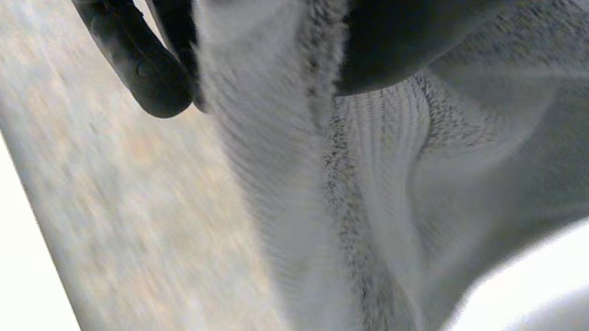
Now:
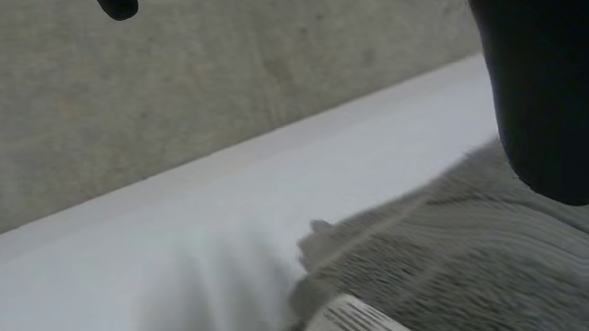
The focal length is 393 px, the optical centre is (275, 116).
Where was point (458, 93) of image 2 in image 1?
out of view
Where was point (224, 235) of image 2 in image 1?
out of view
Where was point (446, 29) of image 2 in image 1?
out of view
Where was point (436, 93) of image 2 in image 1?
out of view
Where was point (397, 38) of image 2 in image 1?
out of view
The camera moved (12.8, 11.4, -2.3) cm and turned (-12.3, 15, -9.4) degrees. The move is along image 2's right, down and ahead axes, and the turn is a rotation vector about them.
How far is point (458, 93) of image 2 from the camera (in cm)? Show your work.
In image 1: out of view, so can't triangulate
Estimated depth ≈ 60.2 cm
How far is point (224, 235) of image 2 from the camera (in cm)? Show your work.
In image 1: out of view, so can't triangulate
Estimated depth ≈ 32.9 cm
